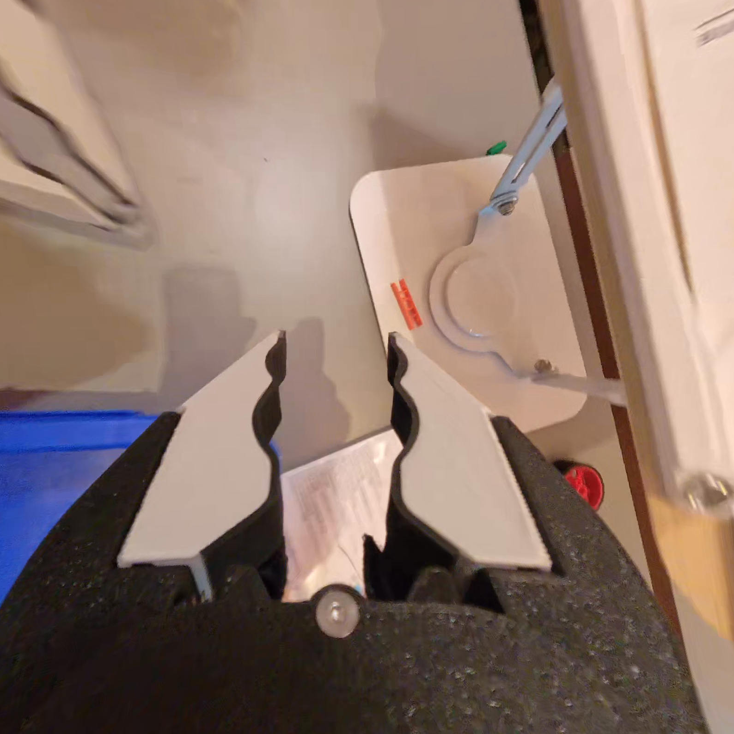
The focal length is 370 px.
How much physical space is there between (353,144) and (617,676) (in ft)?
1.06

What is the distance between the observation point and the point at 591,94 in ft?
0.43

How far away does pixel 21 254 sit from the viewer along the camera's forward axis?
220 millimetres

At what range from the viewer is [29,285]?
220 mm

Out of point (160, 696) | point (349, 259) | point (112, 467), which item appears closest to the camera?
point (160, 696)

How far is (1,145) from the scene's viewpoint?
12.3 centimetres

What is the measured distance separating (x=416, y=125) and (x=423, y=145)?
1.7 centimetres

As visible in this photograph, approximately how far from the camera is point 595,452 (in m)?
0.33

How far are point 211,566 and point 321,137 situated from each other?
306 mm

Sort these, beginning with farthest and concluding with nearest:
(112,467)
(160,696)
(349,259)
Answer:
(349,259)
(112,467)
(160,696)

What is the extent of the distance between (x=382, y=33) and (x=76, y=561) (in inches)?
15.48

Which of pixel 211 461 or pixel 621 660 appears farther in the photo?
pixel 211 461

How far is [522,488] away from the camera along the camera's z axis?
0.251 feet

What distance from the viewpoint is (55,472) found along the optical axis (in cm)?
20.8

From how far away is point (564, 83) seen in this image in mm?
148

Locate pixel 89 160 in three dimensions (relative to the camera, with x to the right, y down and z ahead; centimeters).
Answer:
(-11.1, -8.2, 14.2)

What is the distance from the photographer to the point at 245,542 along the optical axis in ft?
0.21

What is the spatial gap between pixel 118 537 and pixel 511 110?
0.41 m

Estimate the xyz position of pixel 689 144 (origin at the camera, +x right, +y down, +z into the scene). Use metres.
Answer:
(0.106, -0.074, 0.135)

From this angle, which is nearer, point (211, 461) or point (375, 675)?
point (375, 675)

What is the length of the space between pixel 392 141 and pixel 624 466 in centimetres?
33.6

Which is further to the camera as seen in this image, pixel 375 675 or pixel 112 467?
pixel 112 467

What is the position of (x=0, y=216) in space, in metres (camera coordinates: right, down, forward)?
(-0.231, -0.094, 0.218)
